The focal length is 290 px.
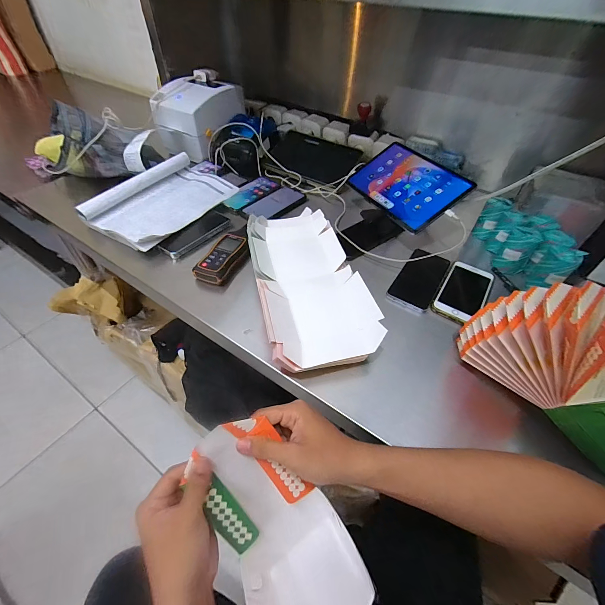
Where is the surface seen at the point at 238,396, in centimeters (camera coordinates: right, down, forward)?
(-12.3, 18.1, 56.6)

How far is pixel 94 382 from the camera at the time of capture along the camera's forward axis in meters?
1.280

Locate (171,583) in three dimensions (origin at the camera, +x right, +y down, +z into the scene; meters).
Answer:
(-0.117, 0.250, 0.262)

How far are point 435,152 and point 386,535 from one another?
2.880 feet

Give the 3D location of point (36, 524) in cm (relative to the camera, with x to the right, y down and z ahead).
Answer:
(-84.8, 70.7, 93.6)

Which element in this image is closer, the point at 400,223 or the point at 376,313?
the point at 376,313

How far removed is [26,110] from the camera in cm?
160.0

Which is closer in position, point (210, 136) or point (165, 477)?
point (165, 477)

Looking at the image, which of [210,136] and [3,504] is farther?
[3,504]

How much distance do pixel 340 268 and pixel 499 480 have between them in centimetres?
37.5

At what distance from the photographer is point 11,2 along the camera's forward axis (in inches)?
53.10

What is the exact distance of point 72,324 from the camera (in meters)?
1.550

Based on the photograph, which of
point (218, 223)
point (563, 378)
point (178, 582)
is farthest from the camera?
point (218, 223)

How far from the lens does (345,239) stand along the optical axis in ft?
2.103

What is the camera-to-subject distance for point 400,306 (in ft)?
1.756

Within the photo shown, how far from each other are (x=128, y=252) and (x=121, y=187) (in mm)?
175

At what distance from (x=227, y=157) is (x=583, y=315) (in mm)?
820

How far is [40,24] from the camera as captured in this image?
143.9cm

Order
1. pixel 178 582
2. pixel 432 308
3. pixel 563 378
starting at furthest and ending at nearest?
pixel 432 308, pixel 563 378, pixel 178 582

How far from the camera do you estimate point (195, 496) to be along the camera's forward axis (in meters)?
0.284

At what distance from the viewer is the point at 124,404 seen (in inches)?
46.98

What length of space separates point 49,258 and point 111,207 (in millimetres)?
1263

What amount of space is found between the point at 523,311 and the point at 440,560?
39.8 cm
